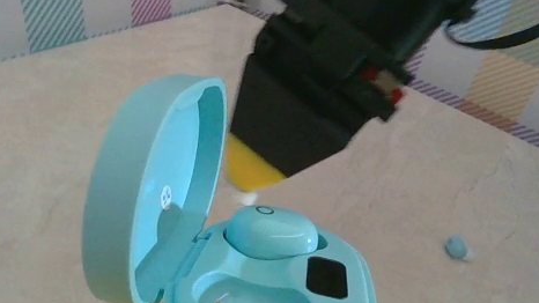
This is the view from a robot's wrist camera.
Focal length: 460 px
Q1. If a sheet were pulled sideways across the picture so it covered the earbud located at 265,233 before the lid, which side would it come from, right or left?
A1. Right.

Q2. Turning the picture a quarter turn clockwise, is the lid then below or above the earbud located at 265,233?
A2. Above.

